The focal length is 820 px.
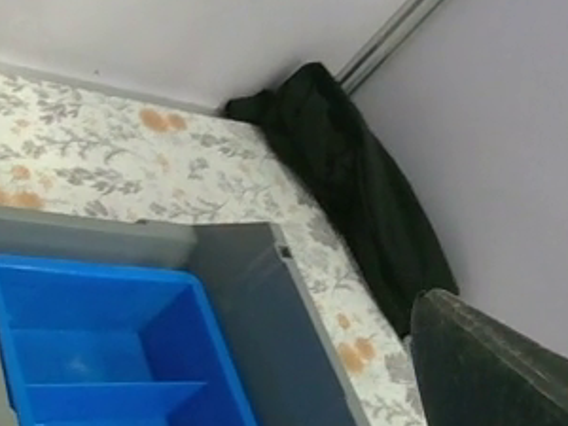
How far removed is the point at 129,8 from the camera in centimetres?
88.1

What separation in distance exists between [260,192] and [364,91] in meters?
0.247

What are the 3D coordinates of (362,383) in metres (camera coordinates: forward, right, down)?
(0.905, 0.082, 0.185)

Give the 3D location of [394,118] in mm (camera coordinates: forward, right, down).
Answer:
(1125, 145, -129)

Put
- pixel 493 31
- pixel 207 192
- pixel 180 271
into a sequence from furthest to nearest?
pixel 493 31 > pixel 207 192 > pixel 180 271

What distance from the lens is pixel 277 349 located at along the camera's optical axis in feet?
2.086

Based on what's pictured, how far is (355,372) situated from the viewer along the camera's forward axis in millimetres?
911

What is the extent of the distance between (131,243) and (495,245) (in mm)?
510

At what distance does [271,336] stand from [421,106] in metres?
0.548

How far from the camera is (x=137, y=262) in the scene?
27.28 inches

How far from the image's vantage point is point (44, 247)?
617mm

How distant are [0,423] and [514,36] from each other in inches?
32.05

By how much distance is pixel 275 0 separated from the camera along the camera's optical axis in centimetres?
97.7

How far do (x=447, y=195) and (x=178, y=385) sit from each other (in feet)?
1.773

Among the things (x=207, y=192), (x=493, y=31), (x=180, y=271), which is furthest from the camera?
(x=493, y=31)

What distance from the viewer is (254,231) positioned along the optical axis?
671 mm

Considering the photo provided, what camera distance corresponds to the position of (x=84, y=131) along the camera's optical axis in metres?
0.865

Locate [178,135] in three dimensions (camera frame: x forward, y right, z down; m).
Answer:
(0.977, -0.130, -0.094)

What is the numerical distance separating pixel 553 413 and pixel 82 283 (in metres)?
0.553

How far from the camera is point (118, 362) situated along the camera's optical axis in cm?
67.9

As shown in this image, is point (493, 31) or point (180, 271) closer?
point (180, 271)

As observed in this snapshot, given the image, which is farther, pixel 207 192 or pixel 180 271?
pixel 207 192
